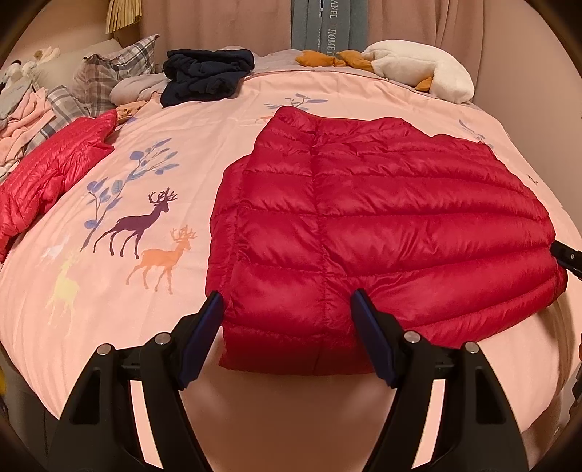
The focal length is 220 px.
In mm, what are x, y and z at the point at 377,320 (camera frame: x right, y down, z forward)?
(37, 35, 84)

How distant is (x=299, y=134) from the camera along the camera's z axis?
21.2cm

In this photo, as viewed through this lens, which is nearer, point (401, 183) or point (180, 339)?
point (180, 339)

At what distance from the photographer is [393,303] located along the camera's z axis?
4.11 inches

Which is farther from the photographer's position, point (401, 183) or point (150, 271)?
point (150, 271)

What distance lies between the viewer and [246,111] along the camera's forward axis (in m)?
0.461

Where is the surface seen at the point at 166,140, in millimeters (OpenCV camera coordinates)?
(-251, -195, 380)

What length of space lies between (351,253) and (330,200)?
3.8cm

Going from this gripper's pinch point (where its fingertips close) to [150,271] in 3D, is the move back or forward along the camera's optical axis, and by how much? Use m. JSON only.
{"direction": "forward", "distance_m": 0.046}

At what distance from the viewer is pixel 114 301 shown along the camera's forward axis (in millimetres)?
153

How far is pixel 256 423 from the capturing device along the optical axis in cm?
10.0

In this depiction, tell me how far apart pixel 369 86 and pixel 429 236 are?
2.171ft

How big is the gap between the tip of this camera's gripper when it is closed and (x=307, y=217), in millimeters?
47

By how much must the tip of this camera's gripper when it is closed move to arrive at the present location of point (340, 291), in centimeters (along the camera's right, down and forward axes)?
(2.7, -0.6, -2.0)

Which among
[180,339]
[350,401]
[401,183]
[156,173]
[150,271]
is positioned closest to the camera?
[180,339]

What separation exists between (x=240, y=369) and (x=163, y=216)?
189 millimetres

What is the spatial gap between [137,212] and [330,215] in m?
0.236

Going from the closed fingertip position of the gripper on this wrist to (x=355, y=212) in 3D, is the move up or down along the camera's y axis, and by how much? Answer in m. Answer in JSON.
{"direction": "up", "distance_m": 0.049}

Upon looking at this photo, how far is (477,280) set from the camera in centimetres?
9.7

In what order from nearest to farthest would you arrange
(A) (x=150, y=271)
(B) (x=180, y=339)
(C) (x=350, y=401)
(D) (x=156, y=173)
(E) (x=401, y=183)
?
1. (B) (x=180, y=339)
2. (C) (x=350, y=401)
3. (E) (x=401, y=183)
4. (A) (x=150, y=271)
5. (D) (x=156, y=173)

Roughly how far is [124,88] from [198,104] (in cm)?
41.6

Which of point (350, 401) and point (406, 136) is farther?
point (406, 136)

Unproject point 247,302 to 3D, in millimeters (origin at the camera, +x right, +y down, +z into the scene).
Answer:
(-20, 34, 107)

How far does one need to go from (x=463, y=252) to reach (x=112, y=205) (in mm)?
387

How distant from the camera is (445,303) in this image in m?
0.098

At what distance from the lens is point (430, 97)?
0.551m

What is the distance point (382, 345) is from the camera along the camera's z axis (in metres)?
0.072
